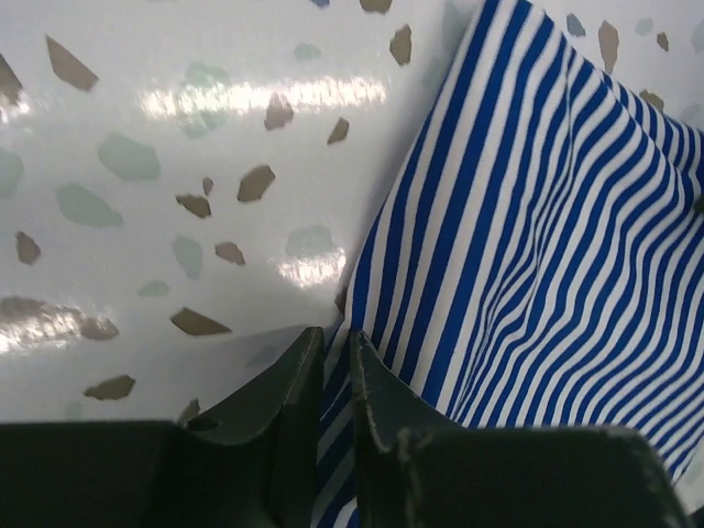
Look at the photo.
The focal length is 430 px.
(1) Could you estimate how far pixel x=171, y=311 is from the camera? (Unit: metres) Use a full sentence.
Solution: The camera is separated from pixel x=171, y=311 by 0.131 metres.
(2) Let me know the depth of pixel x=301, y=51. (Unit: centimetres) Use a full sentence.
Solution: The camera is separated from pixel x=301, y=51 by 13.0 centimetres.
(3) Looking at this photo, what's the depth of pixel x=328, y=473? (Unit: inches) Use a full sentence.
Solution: Seen from the camera, pixel x=328, y=473 lies at a depth of 6.0 inches.
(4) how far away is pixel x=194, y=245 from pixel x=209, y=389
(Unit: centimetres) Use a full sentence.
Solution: The estimated distance from pixel x=194, y=245 to pixel x=209, y=389 is 4.8 centimetres.
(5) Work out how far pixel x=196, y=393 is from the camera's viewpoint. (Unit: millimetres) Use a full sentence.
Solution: Pixel x=196, y=393 is at a depth of 139 millimetres.
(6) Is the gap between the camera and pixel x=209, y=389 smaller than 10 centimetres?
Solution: No.
